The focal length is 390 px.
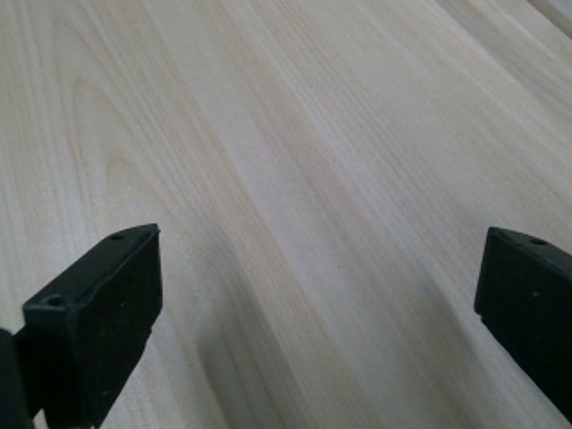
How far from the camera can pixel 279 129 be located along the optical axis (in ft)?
0.467

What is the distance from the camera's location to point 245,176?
136mm

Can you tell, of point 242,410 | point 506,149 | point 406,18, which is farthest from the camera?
point 406,18

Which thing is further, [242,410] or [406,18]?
[406,18]

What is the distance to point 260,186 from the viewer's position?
0.438 feet

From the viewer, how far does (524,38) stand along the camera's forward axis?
0.492 ft

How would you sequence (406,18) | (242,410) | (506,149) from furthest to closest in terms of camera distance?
(406,18), (506,149), (242,410)

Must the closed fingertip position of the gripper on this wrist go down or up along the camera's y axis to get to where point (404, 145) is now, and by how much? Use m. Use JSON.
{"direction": "up", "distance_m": 0.030}

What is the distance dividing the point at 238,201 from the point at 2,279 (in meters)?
0.083

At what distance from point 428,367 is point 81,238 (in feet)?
0.383

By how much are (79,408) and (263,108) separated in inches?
4.50

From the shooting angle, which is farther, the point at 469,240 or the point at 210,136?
the point at 210,136

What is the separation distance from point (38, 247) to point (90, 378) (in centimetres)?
8.9

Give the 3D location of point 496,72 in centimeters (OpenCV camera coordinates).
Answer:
(7.8, -5.3, 14.5)

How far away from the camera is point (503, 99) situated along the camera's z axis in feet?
0.459

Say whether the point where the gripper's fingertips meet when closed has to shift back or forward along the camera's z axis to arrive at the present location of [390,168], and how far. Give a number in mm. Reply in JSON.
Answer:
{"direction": "forward", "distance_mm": 20}

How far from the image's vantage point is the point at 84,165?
0.143 m

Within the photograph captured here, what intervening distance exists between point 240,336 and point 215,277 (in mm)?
20

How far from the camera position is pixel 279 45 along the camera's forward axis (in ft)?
0.520

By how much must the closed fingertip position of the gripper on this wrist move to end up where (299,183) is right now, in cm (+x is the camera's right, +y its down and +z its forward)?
(-0.3, -1.7, 2.0)

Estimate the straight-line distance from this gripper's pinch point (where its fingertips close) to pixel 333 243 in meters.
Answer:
0.014

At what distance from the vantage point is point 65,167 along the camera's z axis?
14.4 centimetres

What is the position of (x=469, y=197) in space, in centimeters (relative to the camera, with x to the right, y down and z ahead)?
(5.9, -0.5, 12.6)

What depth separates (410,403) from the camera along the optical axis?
0.343 ft

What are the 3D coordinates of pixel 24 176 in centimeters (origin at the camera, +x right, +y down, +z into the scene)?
(-9.8, -1.4, 14.3)

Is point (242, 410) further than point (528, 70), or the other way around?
point (528, 70)
